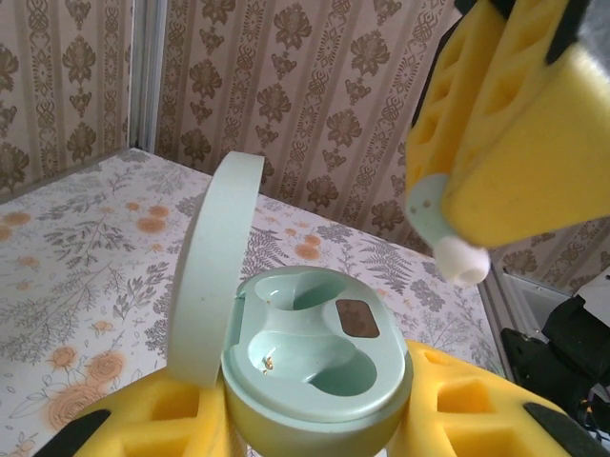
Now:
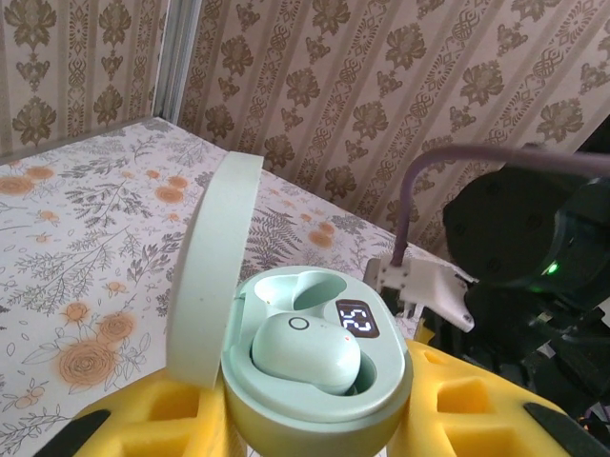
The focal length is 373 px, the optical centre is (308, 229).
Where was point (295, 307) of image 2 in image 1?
moved
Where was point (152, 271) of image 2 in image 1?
[139, 305]
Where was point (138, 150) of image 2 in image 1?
[116, 184]
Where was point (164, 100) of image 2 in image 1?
[138, 130]
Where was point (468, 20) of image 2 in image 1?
[427, 22]
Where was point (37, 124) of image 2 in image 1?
[10, 169]
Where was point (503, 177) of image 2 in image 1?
moved
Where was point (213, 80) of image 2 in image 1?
[184, 105]
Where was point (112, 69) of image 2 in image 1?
[82, 106]
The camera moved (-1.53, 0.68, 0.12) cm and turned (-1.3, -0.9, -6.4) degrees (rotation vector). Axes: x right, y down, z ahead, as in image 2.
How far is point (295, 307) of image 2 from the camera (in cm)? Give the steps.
Same point in image 1: it moved, so can't triangulate
Depth by eye: about 10.6 cm
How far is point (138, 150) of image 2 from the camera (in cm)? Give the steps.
Same point in image 1: (116, 184)
Lens distortion: small
Corrected for the turn = (116, 184) rotated by (1.3, 0.9, 6.4) degrees = (129, 155)
Parallax in x = 129 - 138 = -9 px, too small to triangulate
Depth by eye: about 60.5 cm
